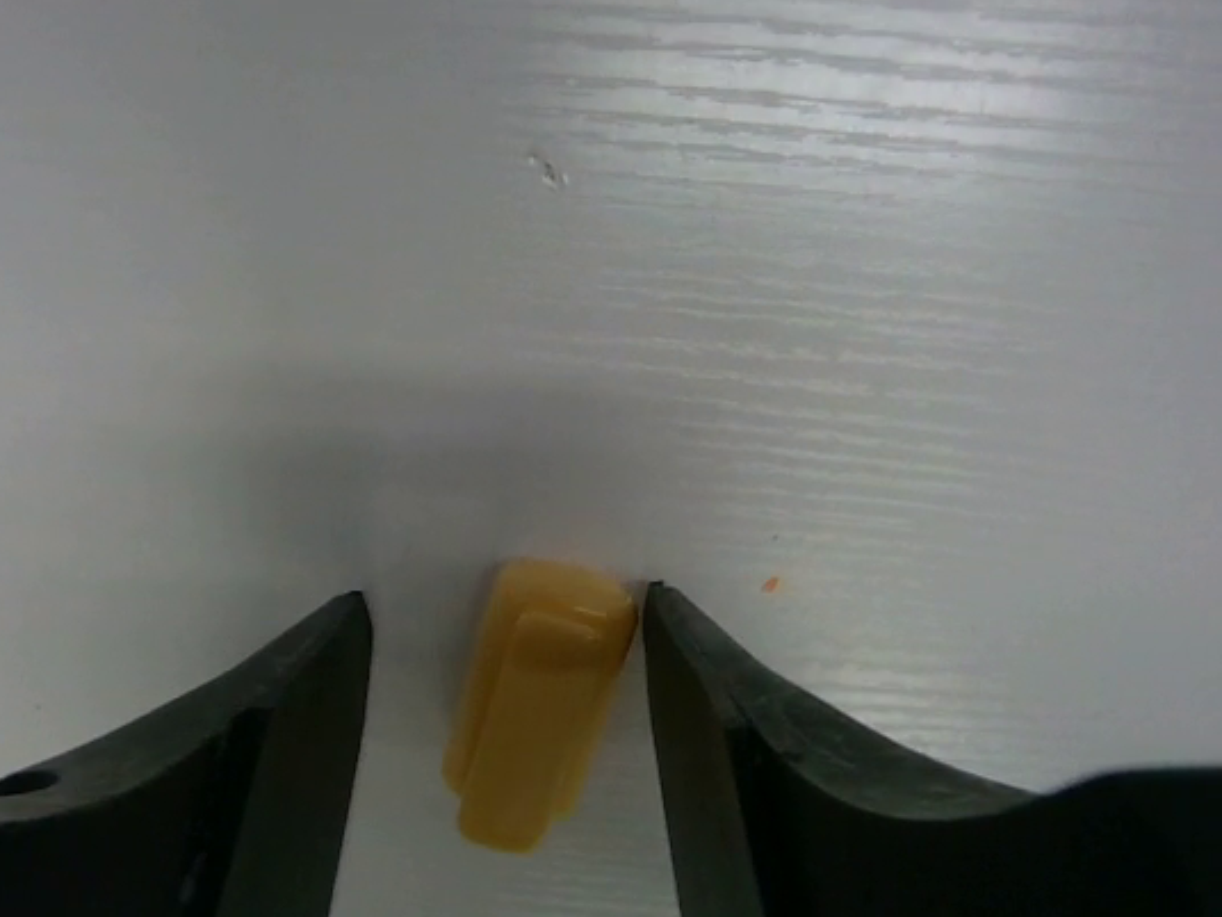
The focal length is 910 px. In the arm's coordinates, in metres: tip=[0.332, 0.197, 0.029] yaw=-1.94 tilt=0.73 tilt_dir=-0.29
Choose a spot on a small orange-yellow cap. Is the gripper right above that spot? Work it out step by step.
Small orange-yellow cap: at (534, 705)
Where the gripper would land: (506, 611)
Gap right in the image ≈ 0.004 m
Gap up in the image ≈ -0.014 m
Image right, in the arm's axes = (cos(yaw), sin(yaw)) = (cos(-1.94), sin(-1.94)) = (-0.361, -0.933)
Image up, in the arm's axes = (-sin(yaw), cos(yaw)) = (0.933, -0.361)
Move = gap right * image right + gap up * image up = 0.004 * (-0.361, -0.933) + (-0.014) * (0.933, -0.361) = (-0.015, 0.001) m
New position = tip + move = (0.332, 0.197) + (-0.015, 0.001) = (0.317, 0.198) m
Distance to move = sqrt((-0.015)^2 + 0.001^2) = 0.015 m
Lined up (within 0.02 m)? 0.015 < 0.02, so yes
